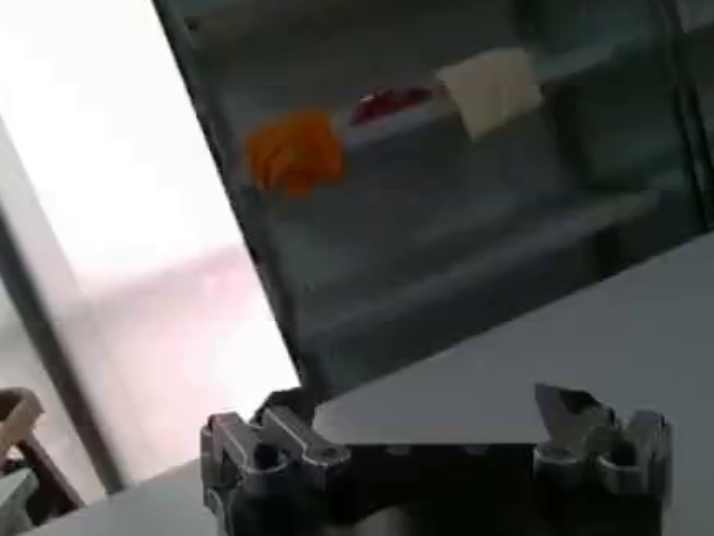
Distance of point x=148, y=372 relative to point x=133, y=274?
A. 0.31 m
B. 0.53 m
C. 0.18 m
A. 0.31 m

Distance of point x=555, y=136 relative to point x=380, y=136?
A. 0.70 m
B. 1.82 m
C. 0.43 m
D. 1.13 m
A. 0.70 m

Distance of point x=308, y=133 relative to point x=678, y=304?
A. 0.53 m
B. 0.77 m
C. 0.37 m
B. 0.77 m

Please report the distance between the lens and point x=308, y=133.
A. 0.32 m
B. 0.59 m
C. 1.09 m
C. 1.09 m

Give me the depth of point x=380, y=136.
A. 1.73 m
B. 4.01 m
C. 2.63 m
D. 1.14 m
D. 1.14 m

What's the camera depth reading for point x=133, y=274?
A. 11.74 m
B. 6.11 m
C. 1.66 m
D. 3.18 m
C. 1.66 m

In this picture, how far from the camera is point x=449, y=202?
A. 1.54 m
B. 2.18 m
A. 1.54 m

Judge whether point x=678, y=304 lies more than 0.86 m away from the camera.
A. Yes
B. No
B. No

